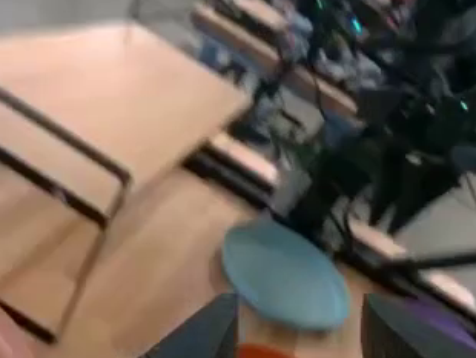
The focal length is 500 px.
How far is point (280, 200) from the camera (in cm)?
77.8
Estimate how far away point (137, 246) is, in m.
0.557
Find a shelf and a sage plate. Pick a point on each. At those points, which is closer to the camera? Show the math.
Shelf: at (60, 96), depth: about 42.1 cm
Sage plate: at (287, 275), depth: about 66.5 cm
Depths: 42.1 < 66.5
Closer: shelf
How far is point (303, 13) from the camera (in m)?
2.142
